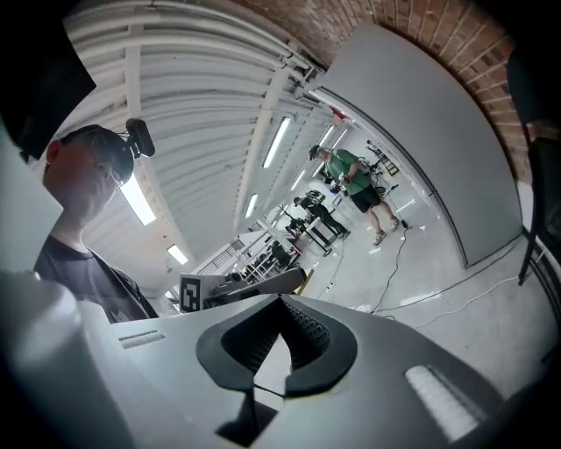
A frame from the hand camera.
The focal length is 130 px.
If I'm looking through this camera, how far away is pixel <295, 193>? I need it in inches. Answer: 164.6 in
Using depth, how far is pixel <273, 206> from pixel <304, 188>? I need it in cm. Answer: 119.2 cm
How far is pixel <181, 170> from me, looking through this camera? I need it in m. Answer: 1.653 m
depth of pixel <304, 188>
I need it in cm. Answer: 422.6 cm
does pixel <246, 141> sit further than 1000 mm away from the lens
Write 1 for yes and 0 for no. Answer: 1
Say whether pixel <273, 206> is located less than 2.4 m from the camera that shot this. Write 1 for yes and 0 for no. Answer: 0
